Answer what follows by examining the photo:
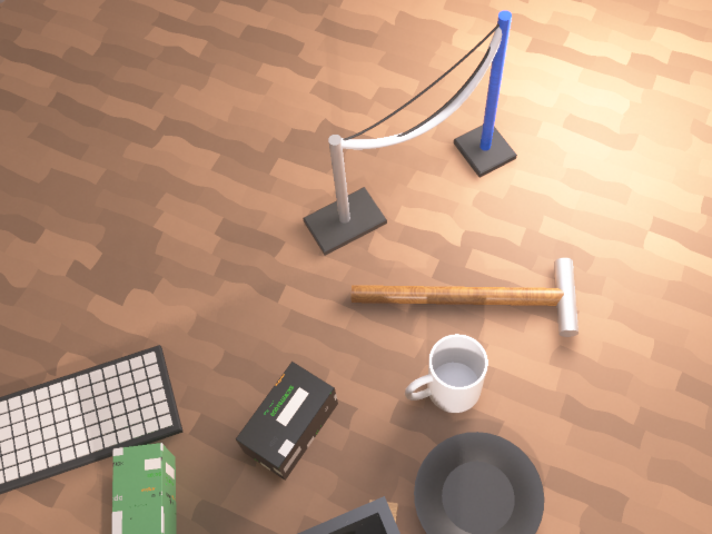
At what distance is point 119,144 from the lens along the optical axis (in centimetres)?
137.1

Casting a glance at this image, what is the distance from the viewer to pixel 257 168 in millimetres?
1337

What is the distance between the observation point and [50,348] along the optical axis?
121.8cm

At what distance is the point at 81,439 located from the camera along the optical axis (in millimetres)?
1138

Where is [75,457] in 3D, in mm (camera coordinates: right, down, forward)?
(-371, 252, 1129)

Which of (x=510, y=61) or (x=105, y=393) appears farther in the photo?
(x=510, y=61)

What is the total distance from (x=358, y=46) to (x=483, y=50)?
0.21 metres

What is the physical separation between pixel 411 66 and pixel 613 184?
382mm

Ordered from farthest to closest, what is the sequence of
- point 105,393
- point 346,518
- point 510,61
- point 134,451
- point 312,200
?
point 510,61, point 312,200, point 105,393, point 134,451, point 346,518

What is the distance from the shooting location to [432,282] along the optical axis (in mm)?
1235

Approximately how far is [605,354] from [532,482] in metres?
0.21

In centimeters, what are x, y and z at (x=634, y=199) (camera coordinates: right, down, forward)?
(41.7, -10.1, 127.9)

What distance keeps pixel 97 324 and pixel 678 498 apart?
823mm

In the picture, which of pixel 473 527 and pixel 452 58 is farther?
pixel 452 58

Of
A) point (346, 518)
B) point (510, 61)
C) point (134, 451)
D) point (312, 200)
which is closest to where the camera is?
point (346, 518)

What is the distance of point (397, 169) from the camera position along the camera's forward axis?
132.4 cm

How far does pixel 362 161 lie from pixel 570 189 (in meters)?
0.32

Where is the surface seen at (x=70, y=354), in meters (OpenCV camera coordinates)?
(-0.405, 0.124, 1.212)

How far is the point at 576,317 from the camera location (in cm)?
117.8

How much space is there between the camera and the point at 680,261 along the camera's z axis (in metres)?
1.23

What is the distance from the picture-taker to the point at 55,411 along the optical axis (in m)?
1.16

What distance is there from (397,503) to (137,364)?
1.327 feet
